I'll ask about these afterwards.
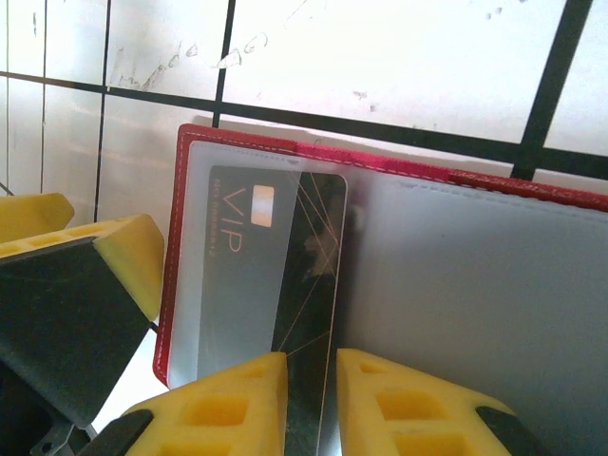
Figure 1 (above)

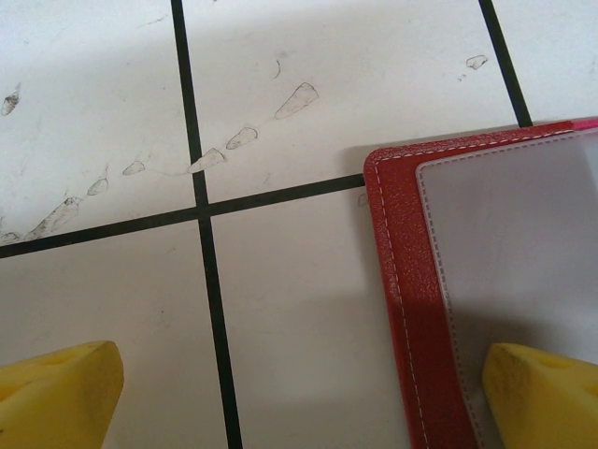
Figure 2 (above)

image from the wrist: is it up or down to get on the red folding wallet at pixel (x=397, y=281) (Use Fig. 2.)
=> Up.
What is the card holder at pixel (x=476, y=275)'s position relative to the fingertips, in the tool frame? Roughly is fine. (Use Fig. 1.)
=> Right 3 centimeters, up 3 centimeters, back 1 centimeter.
